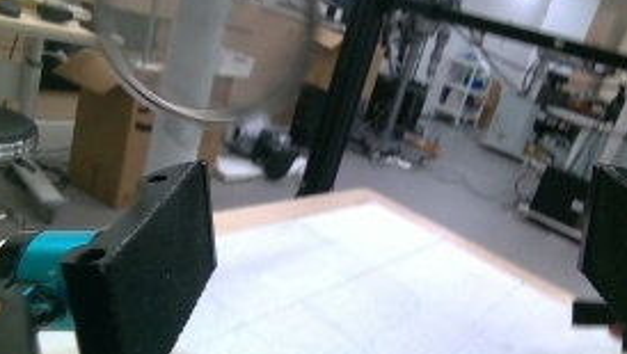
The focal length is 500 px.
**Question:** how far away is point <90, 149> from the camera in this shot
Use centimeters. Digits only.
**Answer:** 185.5

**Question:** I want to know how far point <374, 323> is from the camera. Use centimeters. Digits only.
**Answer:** 48.2

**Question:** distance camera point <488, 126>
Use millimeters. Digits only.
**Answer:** 5143

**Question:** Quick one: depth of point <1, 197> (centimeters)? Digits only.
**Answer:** 165.8

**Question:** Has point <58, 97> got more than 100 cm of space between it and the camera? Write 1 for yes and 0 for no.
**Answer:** 1

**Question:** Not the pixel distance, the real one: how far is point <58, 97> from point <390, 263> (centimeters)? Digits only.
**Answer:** 234.2

